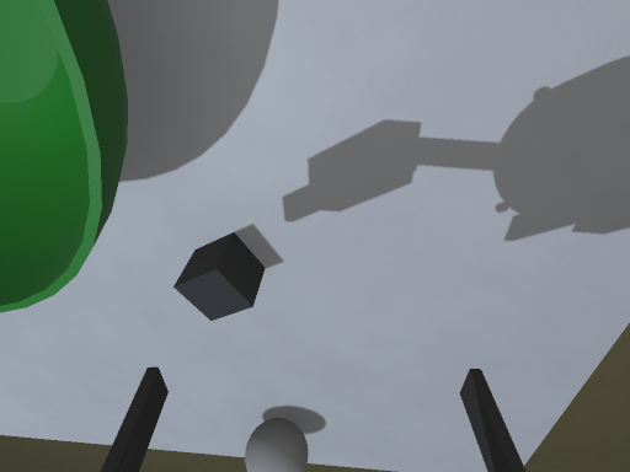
What's the distance between the block located at [222, 278] and the ball located at [277, 448]? Tell me briefly. Answer: From the block located at [222, 278] to the ball located at [277, 448] it is 181 mm.
Is the block located at [222, 278] more in the foreground than the ball located at [277, 448]? (yes/no) Answer: yes
distance from camera to pixel [607, 187]? Tell me briefly. Answer: Pixel [607, 187] appears at a camera distance of 145 mm.
distance from camera to pixel [28, 73]? Tell me briefly. Answer: Relative to the camera, pixel [28, 73] sits at a depth of 138 mm.
In terms of depth, which comes first from the camera: pixel [399, 30] or pixel [193, 156]? Tell me briefly. Answer: Comparing pixel [399, 30] with pixel [193, 156], the nearer to the camera is pixel [399, 30].
From where this photo was taken, how far away is pixel [31, 371]? Tell me briefly. Answer: Pixel [31, 371] appears at a camera distance of 306 mm.
